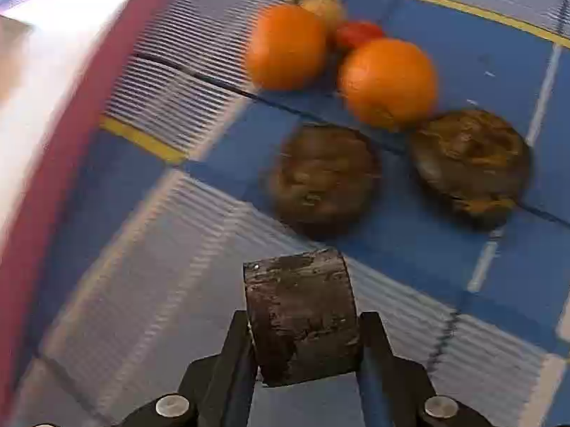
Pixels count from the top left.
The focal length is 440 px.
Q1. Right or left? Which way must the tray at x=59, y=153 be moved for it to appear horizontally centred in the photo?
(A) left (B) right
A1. (B)

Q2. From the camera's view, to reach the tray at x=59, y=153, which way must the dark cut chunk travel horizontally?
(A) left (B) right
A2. (A)

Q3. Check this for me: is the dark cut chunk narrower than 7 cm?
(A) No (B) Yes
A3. (B)

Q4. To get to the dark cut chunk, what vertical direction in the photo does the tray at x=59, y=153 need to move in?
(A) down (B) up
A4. (A)

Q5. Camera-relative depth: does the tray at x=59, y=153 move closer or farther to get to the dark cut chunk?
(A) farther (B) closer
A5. (B)

